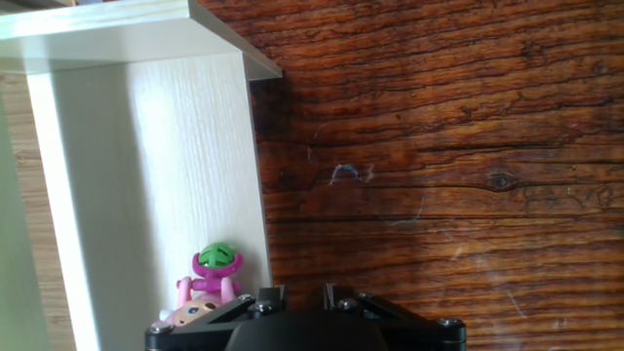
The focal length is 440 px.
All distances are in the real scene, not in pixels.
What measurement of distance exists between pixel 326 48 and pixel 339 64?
0.028 meters

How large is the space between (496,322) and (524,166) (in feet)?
0.725

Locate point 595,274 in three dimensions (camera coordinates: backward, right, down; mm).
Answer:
(-602, 382, 140)

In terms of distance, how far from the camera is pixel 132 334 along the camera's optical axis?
0.367 metres

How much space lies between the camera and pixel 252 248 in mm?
349

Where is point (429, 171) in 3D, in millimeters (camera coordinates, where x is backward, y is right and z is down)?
(-595, 155, -1)

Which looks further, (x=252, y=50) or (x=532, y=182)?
(x=532, y=182)

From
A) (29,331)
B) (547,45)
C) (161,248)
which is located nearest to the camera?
(29,331)

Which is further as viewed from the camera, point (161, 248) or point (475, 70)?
point (475, 70)

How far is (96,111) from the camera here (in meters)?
0.340

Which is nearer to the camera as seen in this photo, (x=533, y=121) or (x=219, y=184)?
(x=219, y=184)

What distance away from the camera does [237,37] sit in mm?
319

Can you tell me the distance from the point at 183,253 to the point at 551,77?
501 millimetres

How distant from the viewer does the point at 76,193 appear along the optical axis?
0.349 m

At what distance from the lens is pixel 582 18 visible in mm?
559

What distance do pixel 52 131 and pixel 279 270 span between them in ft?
1.196

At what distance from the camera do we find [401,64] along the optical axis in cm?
57.8

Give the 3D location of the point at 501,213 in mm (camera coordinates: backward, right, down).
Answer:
(-598, 253, 56)

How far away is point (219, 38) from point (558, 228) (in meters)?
0.529

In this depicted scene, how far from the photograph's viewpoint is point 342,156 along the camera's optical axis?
0.599 metres

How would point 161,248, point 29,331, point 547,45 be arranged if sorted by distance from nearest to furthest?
point 29,331 < point 161,248 < point 547,45

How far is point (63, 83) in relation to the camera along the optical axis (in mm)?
338

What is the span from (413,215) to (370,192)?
0.067m
